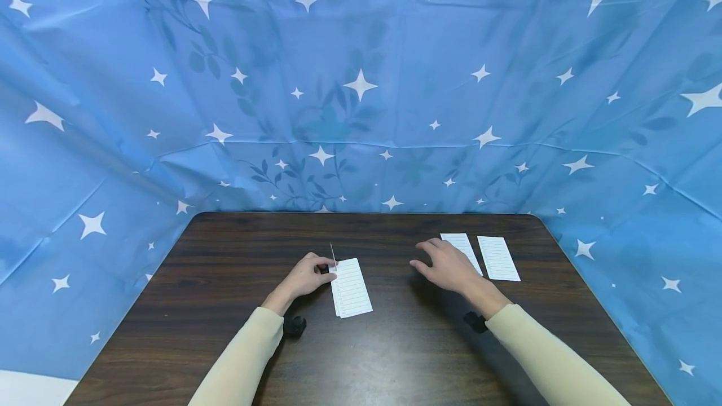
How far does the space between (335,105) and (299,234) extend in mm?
384

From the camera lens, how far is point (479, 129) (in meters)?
0.57

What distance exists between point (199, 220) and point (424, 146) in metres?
0.66

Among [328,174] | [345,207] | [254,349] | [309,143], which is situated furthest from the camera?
[345,207]

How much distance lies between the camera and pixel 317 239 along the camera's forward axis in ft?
2.33

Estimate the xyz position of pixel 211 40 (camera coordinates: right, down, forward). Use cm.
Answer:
(-25.1, -31.5, 46.1)

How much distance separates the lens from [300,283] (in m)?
0.52

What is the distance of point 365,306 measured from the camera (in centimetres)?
56.3

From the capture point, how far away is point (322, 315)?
0.55 metres

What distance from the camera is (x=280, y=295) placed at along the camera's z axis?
49.3 cm

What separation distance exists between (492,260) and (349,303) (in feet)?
1.21

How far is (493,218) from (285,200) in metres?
0.61

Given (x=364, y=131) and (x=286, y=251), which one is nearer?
(x=364, y=131)

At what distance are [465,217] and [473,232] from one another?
6.5 cm

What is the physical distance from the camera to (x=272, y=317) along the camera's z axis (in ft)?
1.50

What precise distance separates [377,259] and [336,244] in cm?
11.3

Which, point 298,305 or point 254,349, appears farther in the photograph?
point 298,305

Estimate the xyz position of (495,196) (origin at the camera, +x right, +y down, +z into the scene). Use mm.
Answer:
(386, -21, 736)

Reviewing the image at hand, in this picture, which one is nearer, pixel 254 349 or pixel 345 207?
pixel 254 349

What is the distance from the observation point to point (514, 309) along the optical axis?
1.335 ft

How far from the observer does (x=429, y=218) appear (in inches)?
30.45

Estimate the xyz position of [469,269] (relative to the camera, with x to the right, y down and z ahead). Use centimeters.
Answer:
(20.7, 13.5, 48.4)

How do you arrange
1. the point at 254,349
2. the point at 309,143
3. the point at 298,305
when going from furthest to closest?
the point at 309,143 > the point at 298,305 > the point at 254,349
